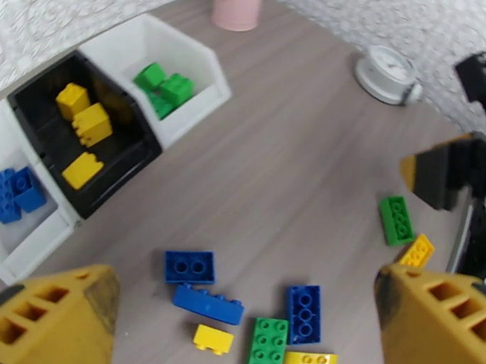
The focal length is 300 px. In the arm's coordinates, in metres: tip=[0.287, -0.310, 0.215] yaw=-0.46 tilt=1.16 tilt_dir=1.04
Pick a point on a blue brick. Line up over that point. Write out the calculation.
Blue brick: at (189, 298)
Where the gripper would land: (209, 322)
Offset right in the image ≈ -0.021 m
Offset up in the image ≈ 0.020 m
Image right, in the arm's axes = (cos(yaw), sin(yaw)) = (cos(-0.46), sin(-0.46)) = (0.896, -0.444)
Image up, in the arm's axes = (-sin(yaw), cos(yaw)) = (0.444, 0.896)
Move = offset right × image right + offset up × image up = -0.021 × (0.896, -0.444) + 0.020 × (0.444, 0.896) = (-0.010, 0.027) m
Target = tip + move = (0.287, -0.310) + (-0.010, 0.027) = (0.277, -0.283) m
Distance to move = √((-0.010)² + 0.027²) = 0.029 m
Lined up already (within 0.02 m)? 0.029 ≥ 0.02, so no
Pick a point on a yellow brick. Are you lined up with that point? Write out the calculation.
Yellow brick: at (72, 99)
Where the gripper would land: (209, 322)
Offset right in the image ≈ -0.195 m
Offset up in the image ≈ 0.228 m
Image right, in the arm's axes = (cos(yaw), sin(yaw)) = (cos(-0.46), sin(-0.46)) = (0.896, -0.444)
Image up, in the arm's axes = (-sin(yaw), cos(yaw)) = (0.444, 0.896)
Move = offset right × image right + offset up × image up = -0.195 × (0.896, -0.444) + 0.228 × (0.444, 0.896) = (-0.073, 0.291) m
Target = tip + move = (0.287, -0.310) + (-0.073, 0.291) = (0.214, -0.019) m
Distance to move = √((-0.073)² + 0.291²) = 0.300 m
Lined up (within 0.02 m)? 0.300 ≥ 0.02, so no
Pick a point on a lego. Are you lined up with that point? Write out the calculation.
Lego: at (302, 298)
Where the gripper would land: (209, 322)
Offset right in the image ≈ 0.093 m
Offset up in the image ≈ 0.025 m
Image right, in the arm's axes = (cos(yaw), sin(yaw)) = (cos(-0.46), sin(-0.46)) = (0.896, -0.444)
Image up, in the arm's axes = (-sin(yaw), cos(yaw)) = (0.444, 0.896)
Move = offset right × image right + offset up × image up = 0.093 × (0.896, -0.444) + 0.025 × (0.444, 0.896) = (0.094, -0.019) m
Target = tip + move = (0.287, -0.310) + (0.094, -0.019) = (0.381, -0.329) m
Distance to move = √(0.094² + (-0.019)²) = 0.096 m
Lined up (within 0.02 m)? 0.096 ≥ 0.02, so no
